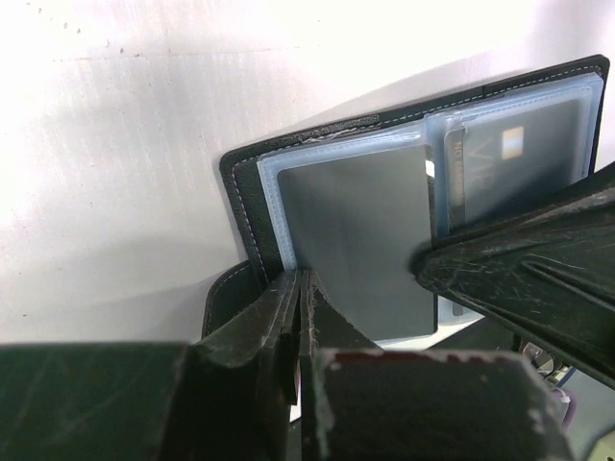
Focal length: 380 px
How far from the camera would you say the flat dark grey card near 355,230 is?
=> 14.2 cm
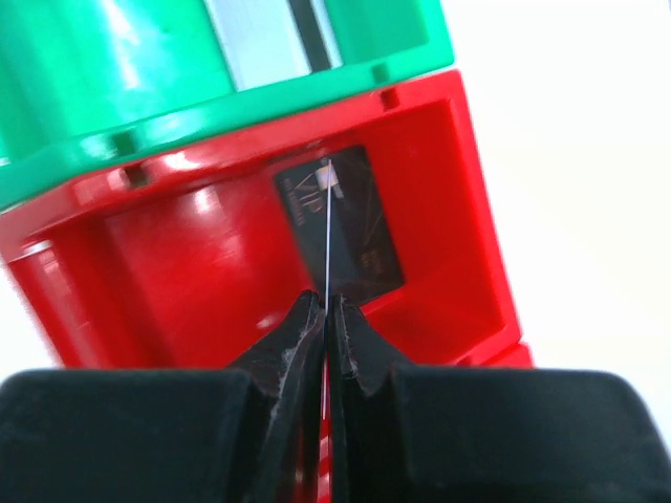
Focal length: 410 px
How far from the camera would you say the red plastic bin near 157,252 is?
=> 19.4 cm
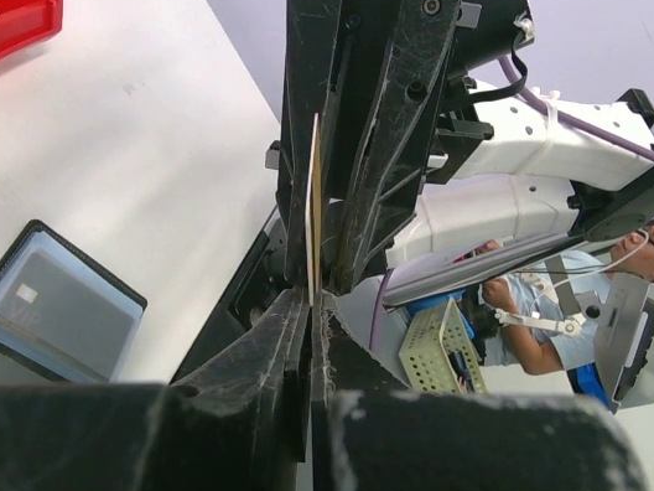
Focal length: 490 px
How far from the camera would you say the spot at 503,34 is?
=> 25.9 cm
